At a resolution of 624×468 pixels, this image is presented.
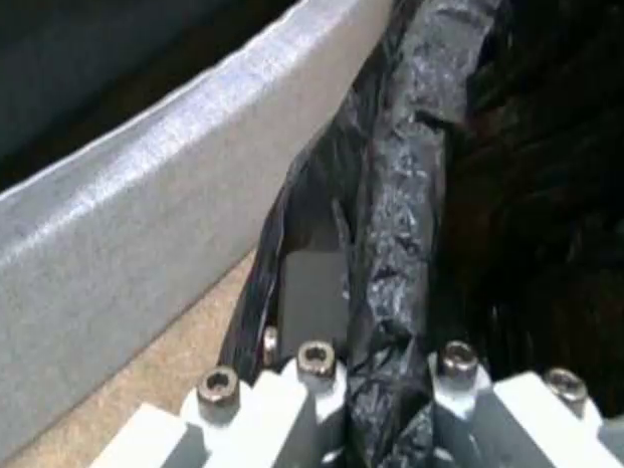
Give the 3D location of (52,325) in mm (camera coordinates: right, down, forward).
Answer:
(-212, 56, 395)

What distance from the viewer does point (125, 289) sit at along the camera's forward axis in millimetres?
442

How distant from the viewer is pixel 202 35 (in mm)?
483

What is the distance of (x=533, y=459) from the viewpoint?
76 mm

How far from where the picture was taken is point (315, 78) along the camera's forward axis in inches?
22.07

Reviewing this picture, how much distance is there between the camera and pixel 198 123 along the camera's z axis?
17.12 inches

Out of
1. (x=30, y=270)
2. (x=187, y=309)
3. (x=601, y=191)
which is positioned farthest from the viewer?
(x=187, y=309)

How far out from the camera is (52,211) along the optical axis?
0.360m

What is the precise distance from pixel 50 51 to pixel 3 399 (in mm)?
213

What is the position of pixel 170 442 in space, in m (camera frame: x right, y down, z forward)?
(-0.023, 0.025, 0.079)

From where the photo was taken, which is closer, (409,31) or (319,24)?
(409,31)

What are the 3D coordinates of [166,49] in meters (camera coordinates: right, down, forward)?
(-0.136, -0.129, 0.455)

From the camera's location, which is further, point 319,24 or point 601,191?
point 319,24

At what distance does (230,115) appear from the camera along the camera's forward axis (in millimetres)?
454

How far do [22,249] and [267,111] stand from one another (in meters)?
0.244

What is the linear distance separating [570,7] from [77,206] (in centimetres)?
33.6

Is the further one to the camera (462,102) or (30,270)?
(30,270)

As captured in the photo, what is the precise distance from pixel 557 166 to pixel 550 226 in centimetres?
2.6

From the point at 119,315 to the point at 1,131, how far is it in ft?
0.518

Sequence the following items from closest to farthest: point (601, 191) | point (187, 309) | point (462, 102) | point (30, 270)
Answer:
1. point (462, 102)
2. point (601, 191)
3. point (30, 270)
4. point (187, 309)

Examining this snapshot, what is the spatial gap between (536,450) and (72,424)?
1.558 ft

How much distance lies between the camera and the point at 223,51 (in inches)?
20.04

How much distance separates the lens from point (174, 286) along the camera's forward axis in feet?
1.630
